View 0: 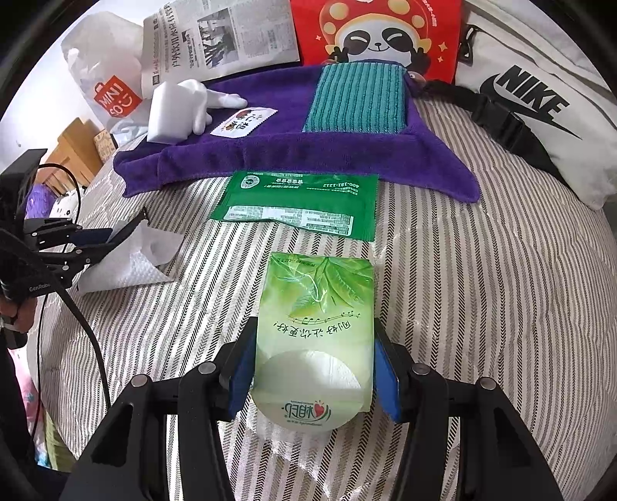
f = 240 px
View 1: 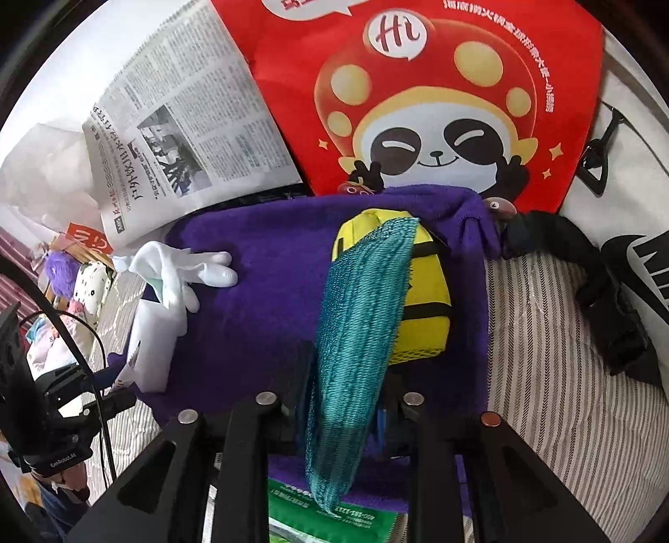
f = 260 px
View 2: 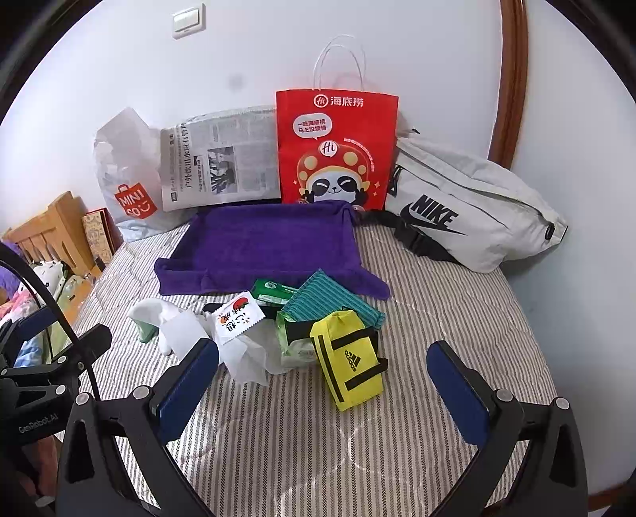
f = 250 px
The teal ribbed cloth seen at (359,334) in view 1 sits 75 mm from the camera.
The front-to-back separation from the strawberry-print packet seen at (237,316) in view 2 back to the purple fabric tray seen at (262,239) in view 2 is 176 mm.
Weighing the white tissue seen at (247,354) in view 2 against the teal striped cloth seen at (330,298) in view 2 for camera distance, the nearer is the white tissue.
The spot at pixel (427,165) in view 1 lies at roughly 160 mm from the camera.
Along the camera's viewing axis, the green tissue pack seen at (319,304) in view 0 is 105 mm out.
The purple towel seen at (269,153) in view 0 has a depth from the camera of 171 mm.
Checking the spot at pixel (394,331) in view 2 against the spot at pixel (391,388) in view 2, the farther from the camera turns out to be the spot at pixel (394,331) in view 2.
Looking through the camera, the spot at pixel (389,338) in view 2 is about 318 mm away.
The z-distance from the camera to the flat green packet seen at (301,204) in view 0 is 165 mm.
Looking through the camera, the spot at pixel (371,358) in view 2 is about 273 mm away.
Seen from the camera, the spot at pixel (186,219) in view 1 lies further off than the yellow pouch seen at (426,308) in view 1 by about 111 mm.
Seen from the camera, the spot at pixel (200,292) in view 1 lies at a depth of 241 mm.
